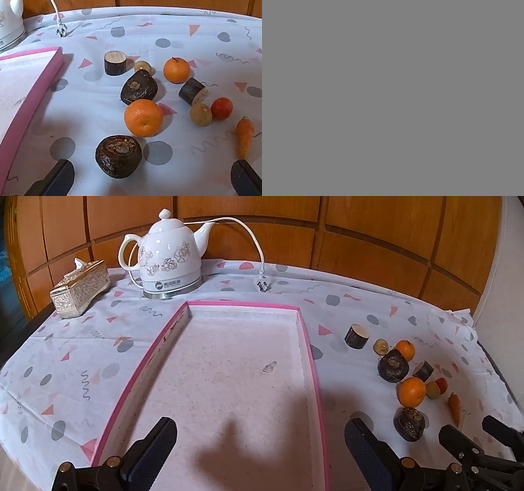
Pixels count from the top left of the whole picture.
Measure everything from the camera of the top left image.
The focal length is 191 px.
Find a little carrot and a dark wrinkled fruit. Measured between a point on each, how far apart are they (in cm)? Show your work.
Little carrot: at (244, 136), depth ~ 19.5 cm
Dark wrinkled fruit: at (119, 155), depth ~ 16.6 cm
Gap across the image ~ 13.4 cm
Depth gap = 19.5 - 16.6 = 2.9 cm
Distance = sqrt(gap across the image**2 + depth gap**2) = sqrt(13.4**2 + 2.9**2) = 13.7 cm
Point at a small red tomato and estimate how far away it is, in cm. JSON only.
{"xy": [222, 108], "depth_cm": 21.8}
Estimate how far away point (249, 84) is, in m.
0.286
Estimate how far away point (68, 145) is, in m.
0.195
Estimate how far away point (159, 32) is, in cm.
39.5
